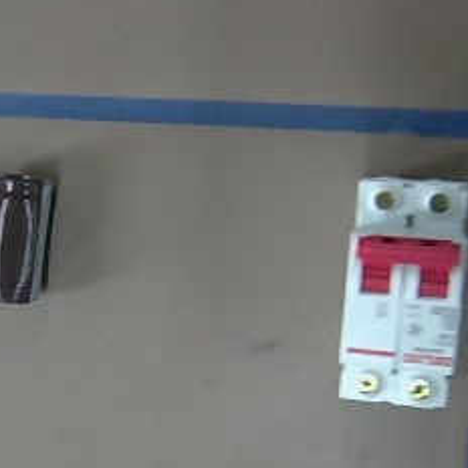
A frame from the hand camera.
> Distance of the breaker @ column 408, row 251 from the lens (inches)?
Approx. 11.5 inches.
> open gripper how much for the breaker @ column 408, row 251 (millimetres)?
Approx. 36 millimetres.
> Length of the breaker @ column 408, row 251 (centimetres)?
Approx. 7.5 centimetres.
